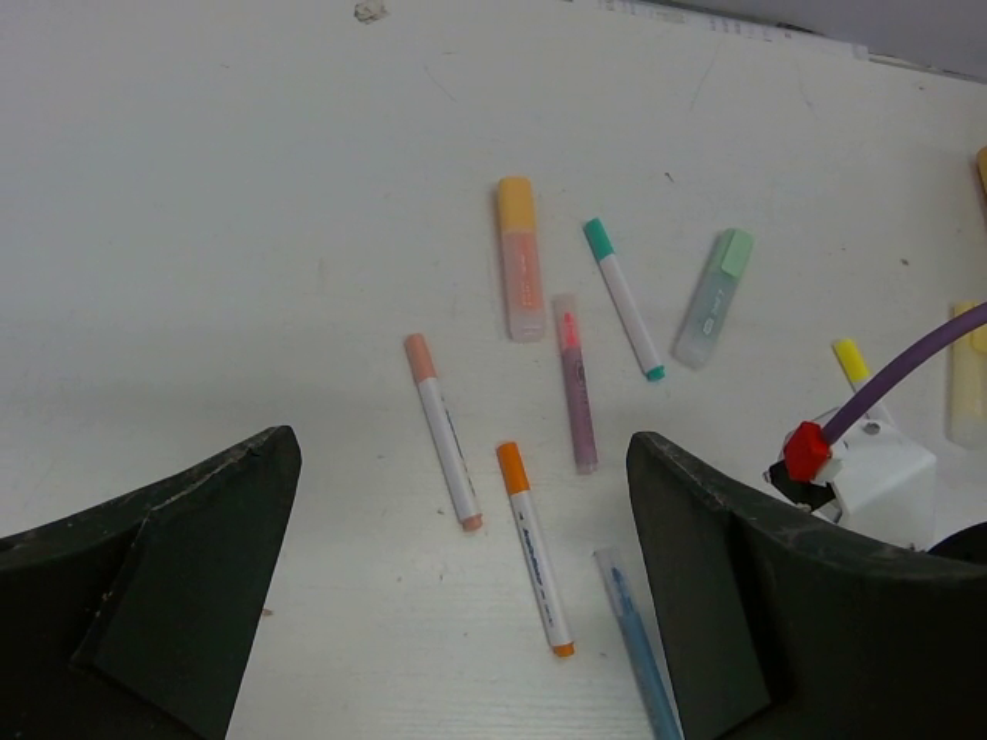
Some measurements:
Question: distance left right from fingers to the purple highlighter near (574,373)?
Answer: 0.064 m to the right.

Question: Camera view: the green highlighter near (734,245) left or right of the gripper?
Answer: For the green highlighter near (734,245), it's right.

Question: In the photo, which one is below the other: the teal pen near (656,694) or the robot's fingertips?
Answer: The teal pen near (656,694) appears below the robot's fingertips in the photo.

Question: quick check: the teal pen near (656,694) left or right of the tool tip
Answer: Right, judging by the image.

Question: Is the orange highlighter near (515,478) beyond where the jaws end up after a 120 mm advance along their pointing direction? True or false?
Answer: False

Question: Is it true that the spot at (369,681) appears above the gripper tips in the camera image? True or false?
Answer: False.

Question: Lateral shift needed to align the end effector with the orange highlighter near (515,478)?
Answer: Something like 0.025 m to the right.

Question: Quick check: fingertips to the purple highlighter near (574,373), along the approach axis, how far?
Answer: About 0.167 m along the axis.

